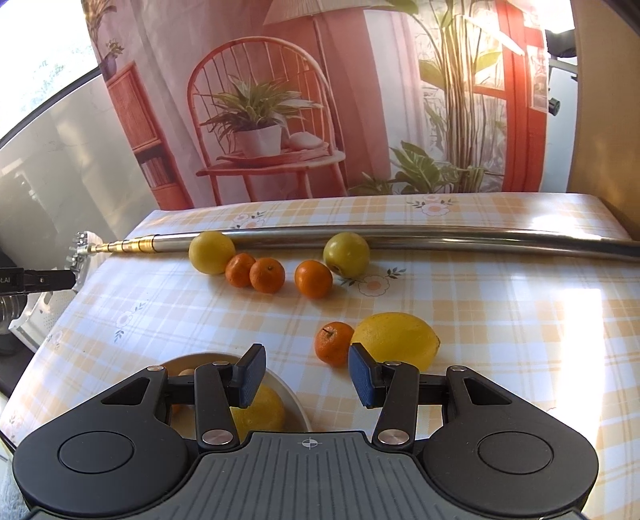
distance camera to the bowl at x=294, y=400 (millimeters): 195
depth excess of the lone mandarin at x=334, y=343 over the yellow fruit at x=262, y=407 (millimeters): 42
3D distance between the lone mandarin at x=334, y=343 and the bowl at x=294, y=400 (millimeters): 56
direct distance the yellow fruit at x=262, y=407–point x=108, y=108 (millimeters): 1309
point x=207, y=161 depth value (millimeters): 820
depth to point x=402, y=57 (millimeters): 469
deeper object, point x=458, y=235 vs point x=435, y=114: point x=435, y=114
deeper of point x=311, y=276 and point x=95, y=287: point x=95, y=287
